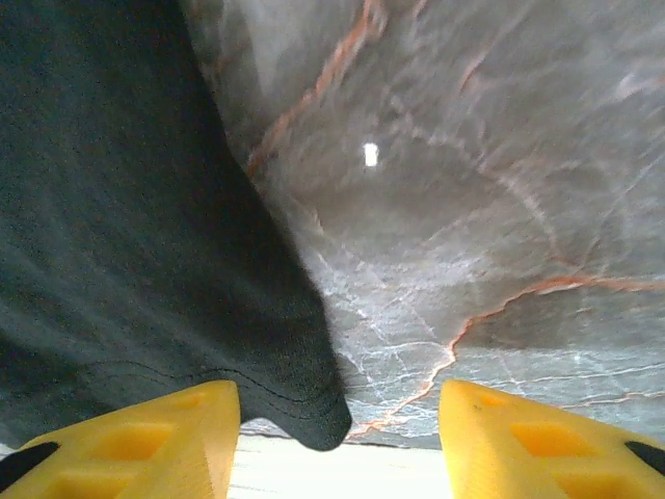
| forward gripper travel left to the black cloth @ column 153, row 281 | 14 mm |
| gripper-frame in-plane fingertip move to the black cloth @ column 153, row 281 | left by 44 mm / up by 23 mm |
